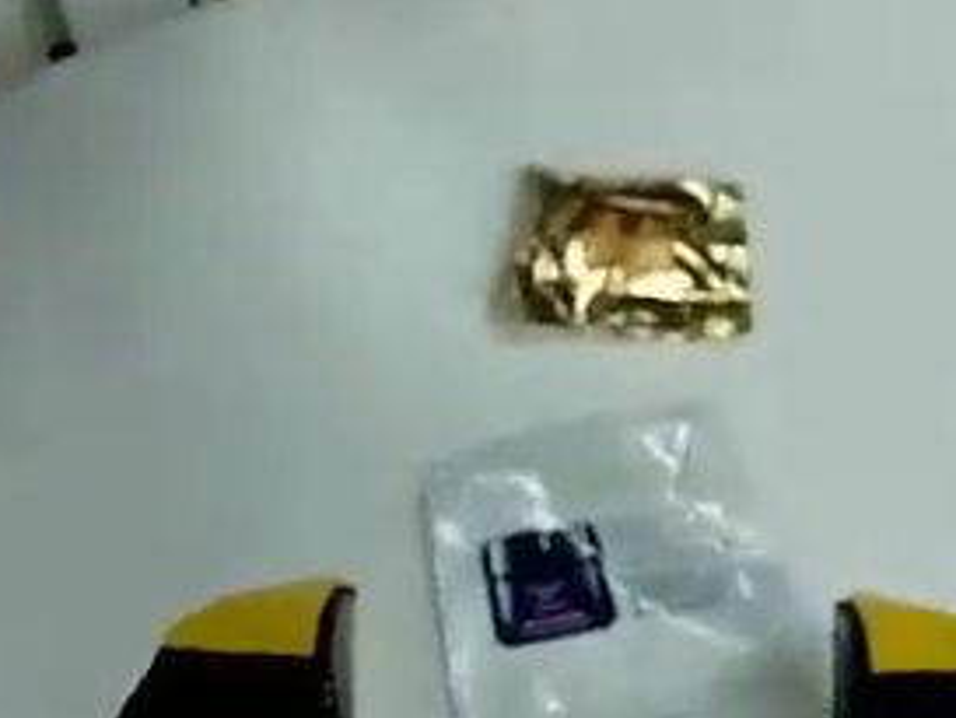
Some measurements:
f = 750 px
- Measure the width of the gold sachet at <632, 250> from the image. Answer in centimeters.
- 6.3 cm
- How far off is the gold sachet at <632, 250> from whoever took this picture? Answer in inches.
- 7.7 in
